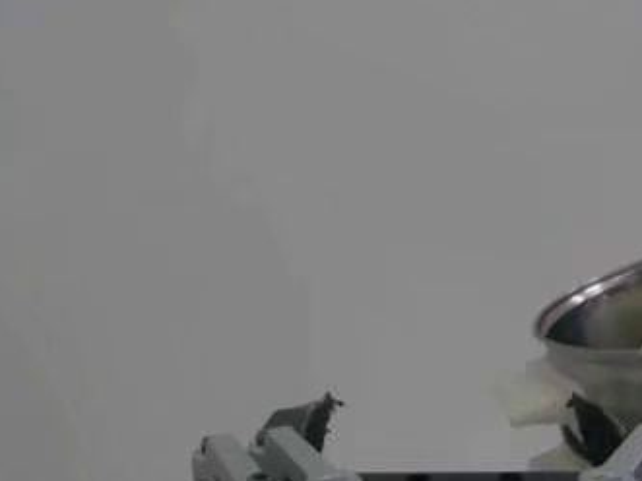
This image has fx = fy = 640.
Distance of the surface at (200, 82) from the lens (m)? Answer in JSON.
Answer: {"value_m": 0.67}
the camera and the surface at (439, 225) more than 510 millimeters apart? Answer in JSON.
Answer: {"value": true}
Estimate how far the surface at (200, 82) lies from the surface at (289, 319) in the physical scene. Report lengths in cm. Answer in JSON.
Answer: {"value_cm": 25}
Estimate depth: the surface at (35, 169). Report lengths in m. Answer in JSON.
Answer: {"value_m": 0.66}
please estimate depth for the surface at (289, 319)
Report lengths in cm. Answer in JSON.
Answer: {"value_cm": 68}
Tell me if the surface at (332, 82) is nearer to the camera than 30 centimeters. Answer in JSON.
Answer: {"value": false}
